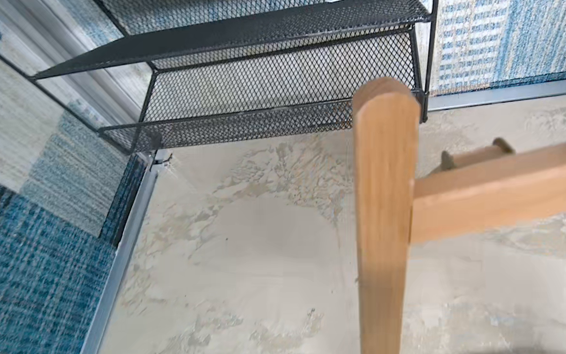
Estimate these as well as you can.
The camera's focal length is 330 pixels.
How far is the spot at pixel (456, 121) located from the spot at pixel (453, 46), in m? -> Around 0.08 m
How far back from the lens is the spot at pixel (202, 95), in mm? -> Around 476 mm
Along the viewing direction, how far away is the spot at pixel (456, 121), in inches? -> Around 15 in
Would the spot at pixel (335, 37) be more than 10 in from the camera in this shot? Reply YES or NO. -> YES
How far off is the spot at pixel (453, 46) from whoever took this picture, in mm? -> Around 365 mm
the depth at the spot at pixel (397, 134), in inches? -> Around 4 in
